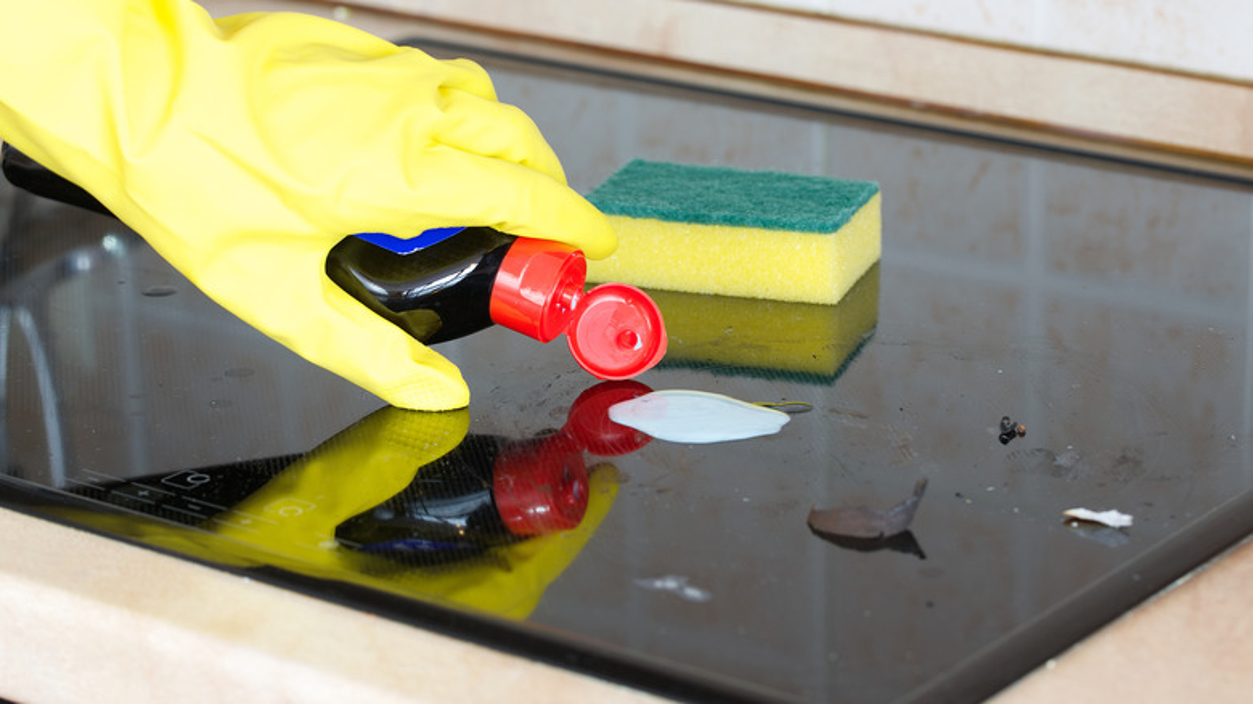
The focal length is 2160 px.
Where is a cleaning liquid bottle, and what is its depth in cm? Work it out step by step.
Location: (500, 294)
Endpoints: (330, 253), (664, 333)
Apparent size = √((664 - 330)² + (333 - 253)²) = 343 px
Physical size ≈ 10.8 cm
Depth = focal length × physical size / apparent size = 2160 × 10.8 / 343 = 68.0 cm
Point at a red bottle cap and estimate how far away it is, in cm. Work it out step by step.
Location: (574, 312)
Endpoints: (500, 266), (661, 357)
Apparent size = √((661 - 500)² + (357 - 266)²) = 185 px
Physical size ≈ 5.9 cm
Depth = focal length × physical size / apparent size = 2160 × 5.9 / 185 = 68.9 cm
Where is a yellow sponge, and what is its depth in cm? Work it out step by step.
Location: (739, 232)
Endpoints: (588, 196), (881, 245)
Apparent size = √((881 - 588)² + (245 - 196)²) = 297 px
Physical size ≈ 10.7 cm
Depth = focal length × physical size / apparent size = 2160 × 10.7 / 297 = 77.8 cm
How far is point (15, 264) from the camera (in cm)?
80.3
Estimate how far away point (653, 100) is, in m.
0.981
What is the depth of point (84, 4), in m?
0.644
